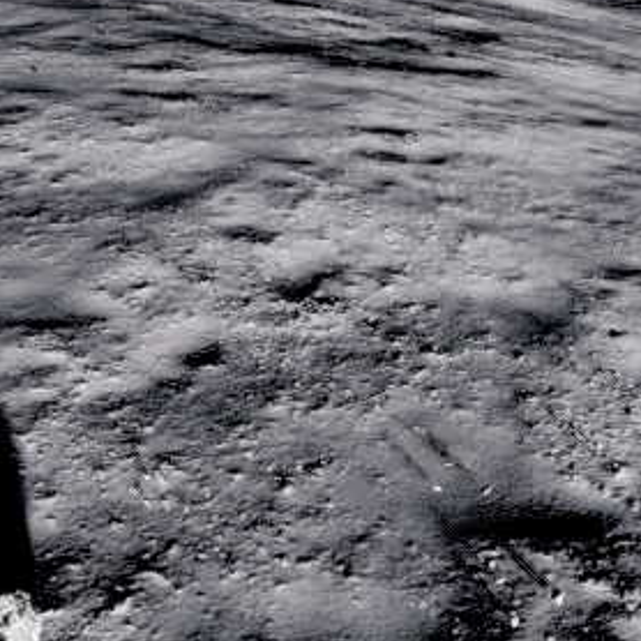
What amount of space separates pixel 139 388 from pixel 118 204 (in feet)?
10.3

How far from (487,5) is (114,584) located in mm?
26137

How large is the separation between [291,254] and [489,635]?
4.26 metres

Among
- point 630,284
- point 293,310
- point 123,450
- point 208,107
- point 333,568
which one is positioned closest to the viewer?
point 333,568

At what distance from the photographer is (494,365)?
20.9 feet

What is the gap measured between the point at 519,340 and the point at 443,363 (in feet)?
2.84

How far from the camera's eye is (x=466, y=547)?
15.2 ft

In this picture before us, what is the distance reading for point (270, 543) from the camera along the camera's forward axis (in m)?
4.48

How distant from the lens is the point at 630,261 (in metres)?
8.44

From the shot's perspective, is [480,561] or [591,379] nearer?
[480,561]

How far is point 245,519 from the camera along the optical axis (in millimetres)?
4609

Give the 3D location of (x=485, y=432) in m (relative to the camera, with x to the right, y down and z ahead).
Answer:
(1.20, 0.82, 5.59)

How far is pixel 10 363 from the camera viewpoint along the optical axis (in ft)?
18.4

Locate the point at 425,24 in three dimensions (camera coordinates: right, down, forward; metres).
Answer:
(2.66, -7.69, 19.39)

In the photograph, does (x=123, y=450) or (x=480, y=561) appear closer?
(x=480, y=561)

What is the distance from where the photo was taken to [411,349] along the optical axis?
21.2 feet

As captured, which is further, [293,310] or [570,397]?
[293,310]

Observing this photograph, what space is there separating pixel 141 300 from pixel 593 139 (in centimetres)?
914

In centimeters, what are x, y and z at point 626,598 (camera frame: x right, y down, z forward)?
(178, 163, 453)

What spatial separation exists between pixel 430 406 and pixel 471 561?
1.48 metres

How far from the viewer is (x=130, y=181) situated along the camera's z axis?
28.1 ft

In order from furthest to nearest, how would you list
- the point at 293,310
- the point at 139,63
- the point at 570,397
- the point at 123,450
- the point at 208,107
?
the point at 139,63, the point at 208,107, the point at 293,310, the point at 570,397, the point at 123,450

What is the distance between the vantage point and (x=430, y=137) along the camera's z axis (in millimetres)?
10973
